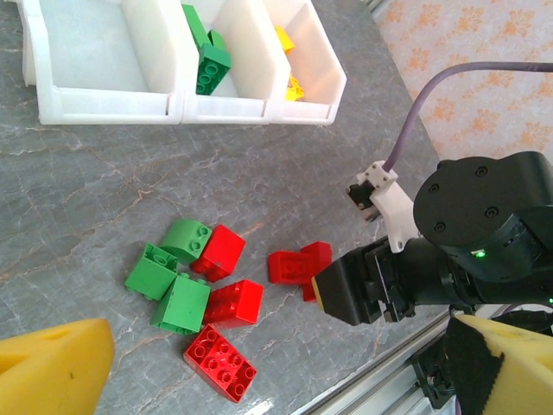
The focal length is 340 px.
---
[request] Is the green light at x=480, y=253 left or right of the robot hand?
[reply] Right.
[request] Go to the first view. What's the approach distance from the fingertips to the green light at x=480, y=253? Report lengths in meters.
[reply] 0.09m.
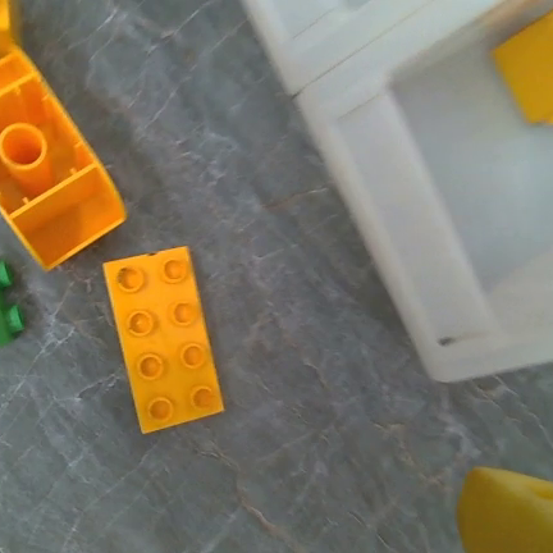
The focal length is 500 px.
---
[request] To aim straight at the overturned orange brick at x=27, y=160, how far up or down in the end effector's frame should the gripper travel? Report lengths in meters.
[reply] Up: 0.05m.
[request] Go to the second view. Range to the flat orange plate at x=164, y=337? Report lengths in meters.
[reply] 0.18m.
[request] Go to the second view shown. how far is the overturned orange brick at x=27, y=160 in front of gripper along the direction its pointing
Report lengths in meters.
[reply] 0.09m.
